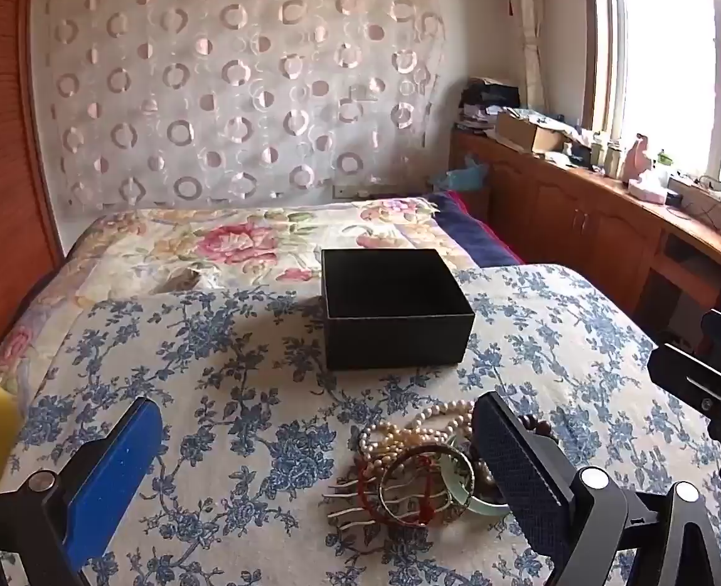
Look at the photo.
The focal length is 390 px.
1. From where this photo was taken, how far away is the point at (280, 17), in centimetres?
about 160.9 centimetres
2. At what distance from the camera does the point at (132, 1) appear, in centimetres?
about 129.5 centimetres
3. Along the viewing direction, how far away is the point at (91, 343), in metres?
about 0.329 metres
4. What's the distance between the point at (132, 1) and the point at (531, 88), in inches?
about 87.3 inches
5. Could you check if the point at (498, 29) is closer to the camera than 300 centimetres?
yes
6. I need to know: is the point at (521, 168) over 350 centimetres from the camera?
no
